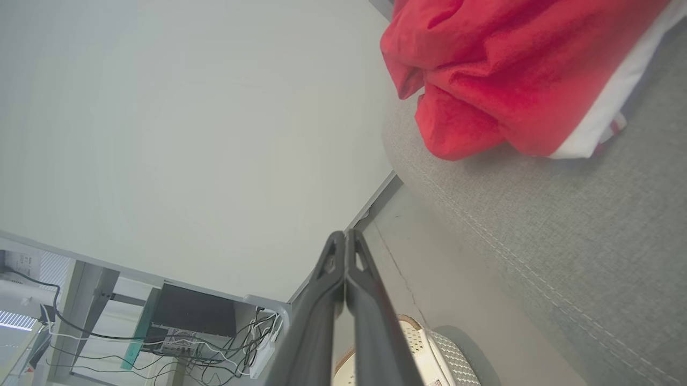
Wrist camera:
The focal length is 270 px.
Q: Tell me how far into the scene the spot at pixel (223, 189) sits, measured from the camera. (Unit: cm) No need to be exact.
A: 73 cm from the camera.
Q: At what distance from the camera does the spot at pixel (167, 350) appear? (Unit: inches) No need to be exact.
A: I'd estimate 56 in.
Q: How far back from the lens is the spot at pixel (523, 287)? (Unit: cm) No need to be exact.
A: Approximately 19 cm.
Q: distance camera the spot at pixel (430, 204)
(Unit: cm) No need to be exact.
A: The camera is 31 cm from the spot at pixel (430, 204).
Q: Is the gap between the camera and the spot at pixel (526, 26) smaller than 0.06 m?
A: Nope
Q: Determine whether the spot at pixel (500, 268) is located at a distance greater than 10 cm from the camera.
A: Yep
